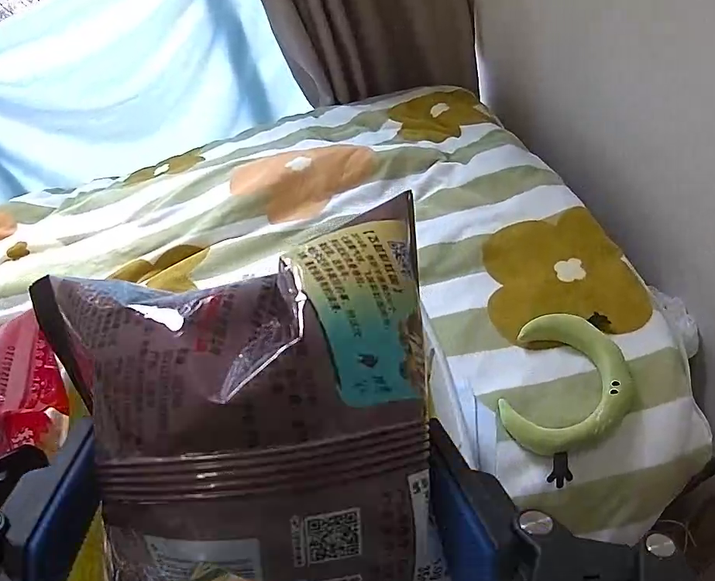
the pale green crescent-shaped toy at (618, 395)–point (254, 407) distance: 51 cm.
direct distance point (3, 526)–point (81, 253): 99 cm.
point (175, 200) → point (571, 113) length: 87 cm.
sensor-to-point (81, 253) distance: 89 cm.
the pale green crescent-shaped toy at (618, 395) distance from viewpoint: 48 cm.
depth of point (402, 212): 11 cm.
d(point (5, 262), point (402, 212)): 116 cm.
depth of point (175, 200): 93 cm.
